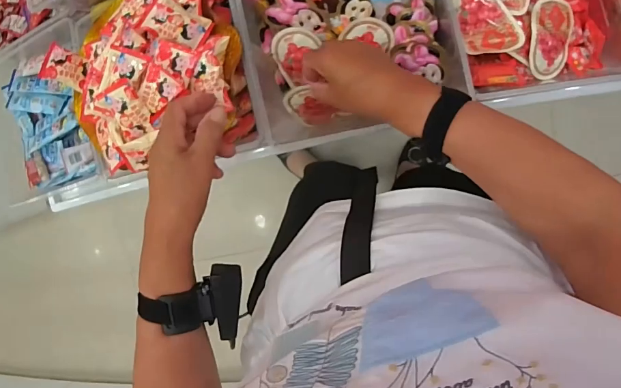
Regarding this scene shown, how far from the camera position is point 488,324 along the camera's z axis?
0.184 m

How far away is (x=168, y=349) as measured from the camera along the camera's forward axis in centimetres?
33.4

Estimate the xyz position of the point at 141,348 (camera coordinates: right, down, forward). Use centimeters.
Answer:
(-15.1, 13.8, 33.6)

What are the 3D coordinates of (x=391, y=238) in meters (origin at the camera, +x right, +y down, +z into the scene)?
(0.067, 0.036, 0.340)

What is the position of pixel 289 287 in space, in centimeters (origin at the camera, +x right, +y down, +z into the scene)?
(-1.8, 8.3, 36.4)

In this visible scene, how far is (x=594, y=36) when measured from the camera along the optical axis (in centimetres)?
45.7

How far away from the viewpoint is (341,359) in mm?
207

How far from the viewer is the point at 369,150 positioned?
154.9cm

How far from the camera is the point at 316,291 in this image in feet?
1.127

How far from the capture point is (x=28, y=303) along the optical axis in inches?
73.10

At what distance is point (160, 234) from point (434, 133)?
25.0 cm

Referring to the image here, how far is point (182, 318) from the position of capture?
0.347 meters

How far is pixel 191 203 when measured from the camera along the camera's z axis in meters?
0.357

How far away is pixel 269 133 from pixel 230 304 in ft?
0.705
